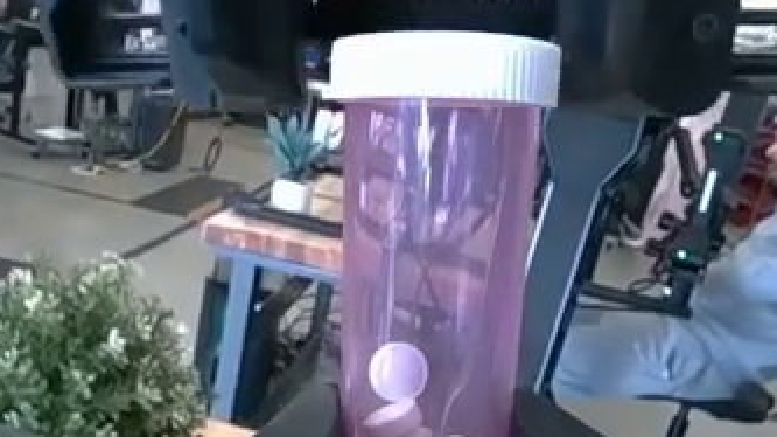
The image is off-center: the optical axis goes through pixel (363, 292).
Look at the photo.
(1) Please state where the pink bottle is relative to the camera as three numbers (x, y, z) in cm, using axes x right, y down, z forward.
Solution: (1.0, -2.2, 8.5)
